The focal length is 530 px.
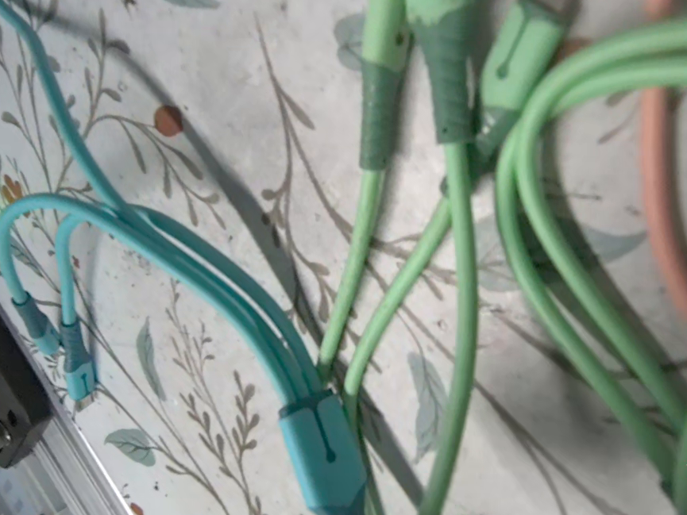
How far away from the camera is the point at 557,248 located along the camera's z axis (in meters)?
0.084

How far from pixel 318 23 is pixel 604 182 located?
0.061m

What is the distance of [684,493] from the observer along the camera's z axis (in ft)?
0.240

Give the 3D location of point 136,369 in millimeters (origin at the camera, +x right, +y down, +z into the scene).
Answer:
(-69, 35, 192)

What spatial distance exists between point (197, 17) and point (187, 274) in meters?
0.054

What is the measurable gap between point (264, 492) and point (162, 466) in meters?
0.054

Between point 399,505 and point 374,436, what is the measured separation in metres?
0.018

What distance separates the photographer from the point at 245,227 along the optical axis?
0.445 ft

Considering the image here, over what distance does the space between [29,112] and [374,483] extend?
0.495 feet

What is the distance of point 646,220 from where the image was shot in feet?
0.255

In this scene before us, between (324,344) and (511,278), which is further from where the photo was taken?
(324,344)

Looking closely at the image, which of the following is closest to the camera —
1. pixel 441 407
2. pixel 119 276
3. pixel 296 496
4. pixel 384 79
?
pixel 384 79

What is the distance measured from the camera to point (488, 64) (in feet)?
0.272

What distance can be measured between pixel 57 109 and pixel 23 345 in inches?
5.11

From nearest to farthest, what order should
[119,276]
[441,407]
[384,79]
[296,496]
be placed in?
[384,79] < [441,407] < [296,496] < [119,276]

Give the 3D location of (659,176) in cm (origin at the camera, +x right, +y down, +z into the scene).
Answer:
(4.7, -1.1, 7.4)

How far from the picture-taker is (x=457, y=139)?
0.086 m

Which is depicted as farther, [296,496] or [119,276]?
[119,276]

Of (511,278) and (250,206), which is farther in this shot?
(250,206)

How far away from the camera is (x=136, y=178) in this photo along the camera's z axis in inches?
6.21

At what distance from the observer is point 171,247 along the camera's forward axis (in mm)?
130

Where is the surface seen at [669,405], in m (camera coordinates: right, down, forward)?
(0.053, 0.022, 0.081)

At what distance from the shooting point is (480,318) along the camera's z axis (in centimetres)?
10.2
